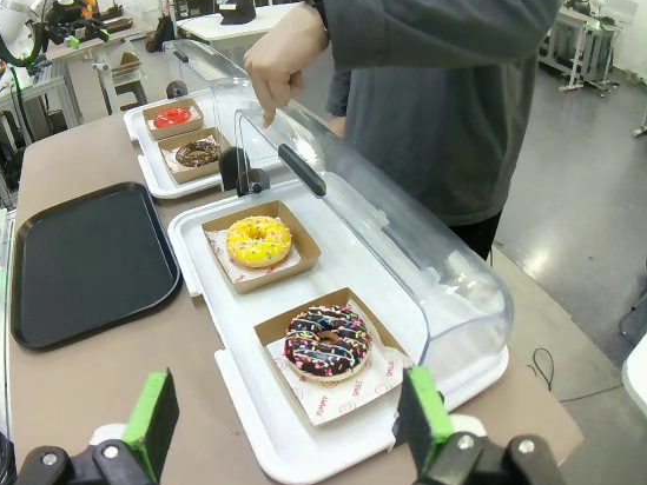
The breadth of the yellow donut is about 0.088 m.
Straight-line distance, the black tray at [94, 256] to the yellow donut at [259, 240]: 0.275 m.
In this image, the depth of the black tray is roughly 0.642 m.
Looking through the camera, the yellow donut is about 0.582 m away.
